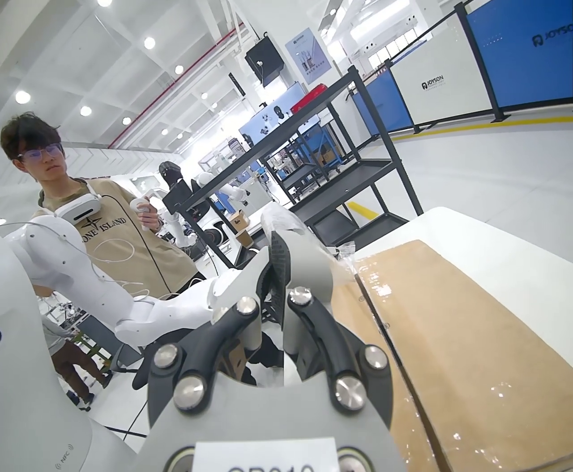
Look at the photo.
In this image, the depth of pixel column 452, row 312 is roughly 24.3 centimetres.
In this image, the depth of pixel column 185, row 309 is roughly 50.9 centimetres.
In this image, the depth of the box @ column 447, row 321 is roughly 24.0 centimetres.
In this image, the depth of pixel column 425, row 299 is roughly 27.7 centimetres.
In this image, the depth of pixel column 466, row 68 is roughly 173.6 centimetres.
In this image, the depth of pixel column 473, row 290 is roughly 24.8 centimetres.
